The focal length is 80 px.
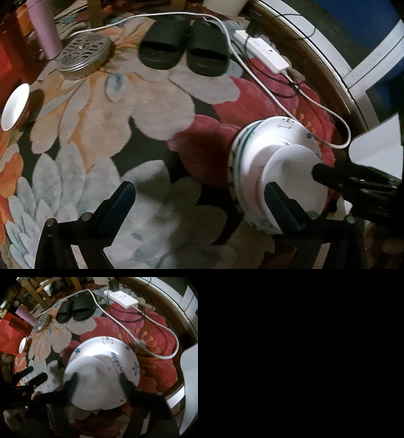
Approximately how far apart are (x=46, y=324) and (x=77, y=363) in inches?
14.18

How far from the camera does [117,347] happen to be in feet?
0.631

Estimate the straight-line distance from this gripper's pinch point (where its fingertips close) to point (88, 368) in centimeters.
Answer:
4.1

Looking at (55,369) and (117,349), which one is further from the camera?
(55,369)

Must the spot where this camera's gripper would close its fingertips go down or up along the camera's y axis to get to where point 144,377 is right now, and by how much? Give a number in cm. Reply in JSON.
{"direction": "down", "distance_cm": 3.0}

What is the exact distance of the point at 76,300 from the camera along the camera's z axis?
27.9cm

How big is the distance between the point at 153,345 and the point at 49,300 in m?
0.833

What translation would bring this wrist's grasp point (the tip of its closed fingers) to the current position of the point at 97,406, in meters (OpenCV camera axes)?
(-0.002, 0.063, -0.003)

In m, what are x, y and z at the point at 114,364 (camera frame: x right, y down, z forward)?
(0.043, 0.021, 0.197)

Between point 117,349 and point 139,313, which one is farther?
point 139,313

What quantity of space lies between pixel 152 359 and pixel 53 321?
19.46 inches

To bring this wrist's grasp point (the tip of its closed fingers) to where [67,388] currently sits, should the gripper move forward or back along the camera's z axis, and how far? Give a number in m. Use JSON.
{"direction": "back", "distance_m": 0.053}

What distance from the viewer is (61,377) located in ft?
0.820

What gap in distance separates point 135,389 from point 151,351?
0.674ft

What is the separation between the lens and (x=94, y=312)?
0.971ft

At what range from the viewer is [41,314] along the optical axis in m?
0.413

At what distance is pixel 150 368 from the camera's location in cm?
19.8

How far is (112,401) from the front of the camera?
6.41 inches

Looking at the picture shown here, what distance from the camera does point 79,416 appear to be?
0.194 meters

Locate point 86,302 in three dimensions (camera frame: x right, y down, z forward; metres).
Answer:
(-0.048, -0.234, 0.273)

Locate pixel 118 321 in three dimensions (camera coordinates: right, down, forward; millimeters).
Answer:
(80, -133, 264)

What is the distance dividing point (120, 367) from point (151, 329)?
8.19 inches

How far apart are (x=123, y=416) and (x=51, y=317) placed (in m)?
0.583

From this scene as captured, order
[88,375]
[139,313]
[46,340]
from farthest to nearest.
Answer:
[46,340], [139,313], [88,375]

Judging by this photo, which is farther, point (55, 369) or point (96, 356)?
point (55, 369)

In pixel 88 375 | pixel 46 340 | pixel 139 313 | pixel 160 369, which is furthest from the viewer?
pixel 46 340

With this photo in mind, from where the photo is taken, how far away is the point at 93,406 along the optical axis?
12.8cm
